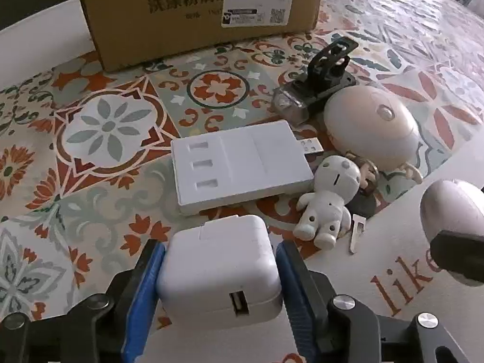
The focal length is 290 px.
**Question:** The white charger at pixel (219, 269): how wide?
[a] 9.7 centimeters [b] 6.4 centimeters [c] 4.3 centimeters [d] 14.7 centimeters
**Answer:** [c]

**Question:** From the camera's point of view, which is nearer: the patterned tile cloth at pixel (109, 136) or the white charger at pixel (219, 269)?
[a] the patterned tile cloth [b] the white charger
**Answer:** [b]

